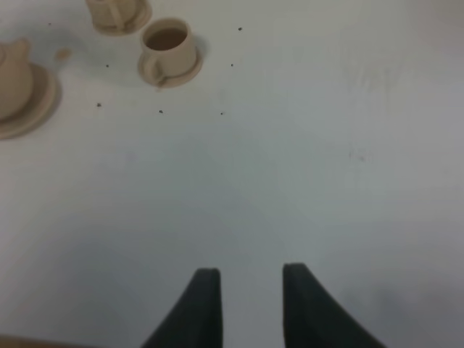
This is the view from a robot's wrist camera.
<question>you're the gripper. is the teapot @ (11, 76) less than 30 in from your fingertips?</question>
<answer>Yes.</answer>
